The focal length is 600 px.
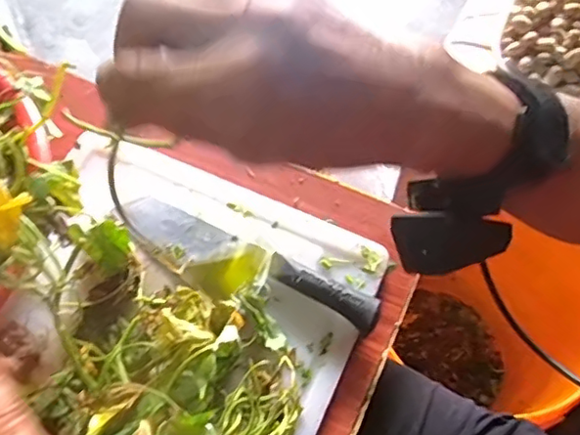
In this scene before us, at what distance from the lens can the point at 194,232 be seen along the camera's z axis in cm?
57.4

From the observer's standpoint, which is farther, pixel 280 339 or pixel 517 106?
pixel 280 339

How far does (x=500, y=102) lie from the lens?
26.8 cm

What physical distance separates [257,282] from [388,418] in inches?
7.54

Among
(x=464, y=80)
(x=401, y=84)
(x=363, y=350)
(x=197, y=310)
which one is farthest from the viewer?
(x=363, y=350)

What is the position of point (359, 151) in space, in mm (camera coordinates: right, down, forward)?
(27, -26, 244)

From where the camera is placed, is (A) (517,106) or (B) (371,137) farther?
(A) (517,106)

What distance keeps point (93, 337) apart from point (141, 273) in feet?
0.24

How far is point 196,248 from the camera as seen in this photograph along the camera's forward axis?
22.29 inches

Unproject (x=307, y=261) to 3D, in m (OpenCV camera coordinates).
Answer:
(0.016, 0.044, 0.576)

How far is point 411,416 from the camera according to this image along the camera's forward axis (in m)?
0.57

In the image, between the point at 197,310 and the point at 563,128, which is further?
the point at 197,310

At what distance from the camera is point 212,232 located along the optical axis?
573 millimetres

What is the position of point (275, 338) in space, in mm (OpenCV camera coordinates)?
(-14, 111, 530)

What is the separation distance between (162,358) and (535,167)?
0.33 metres

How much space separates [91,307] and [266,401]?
180mm

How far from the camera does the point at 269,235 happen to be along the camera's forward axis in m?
0.58

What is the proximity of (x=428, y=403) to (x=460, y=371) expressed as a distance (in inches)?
18.87

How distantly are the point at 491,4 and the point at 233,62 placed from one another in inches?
35.58

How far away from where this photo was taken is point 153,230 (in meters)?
0.57

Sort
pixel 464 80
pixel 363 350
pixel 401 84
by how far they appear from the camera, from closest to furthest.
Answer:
pixel 401 84 → pixel 464 80 → pixel 363 350

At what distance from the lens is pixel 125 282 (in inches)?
21.04

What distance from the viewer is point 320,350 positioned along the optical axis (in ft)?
1.75
